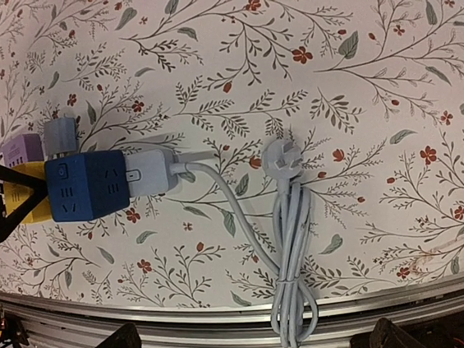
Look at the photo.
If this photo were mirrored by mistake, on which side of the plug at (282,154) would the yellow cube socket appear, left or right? right
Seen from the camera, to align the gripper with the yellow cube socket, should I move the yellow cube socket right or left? right
